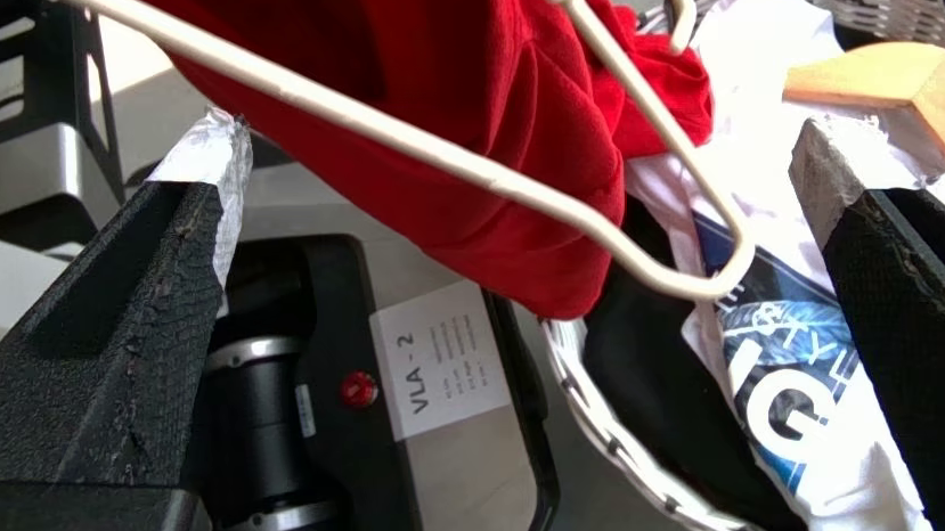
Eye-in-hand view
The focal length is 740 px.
- How far is the white label at (x=445, y=384) from where the picture was taken?
A: 26 cm
B: 57 cm
C: 6 cm
D: 12 cm
- B
- What width must the gripper clear to close on the white label at (x=445, y=384)?
A: 2 cm
B: 5 cm
C: 20 cm
D: 9 cm
- D
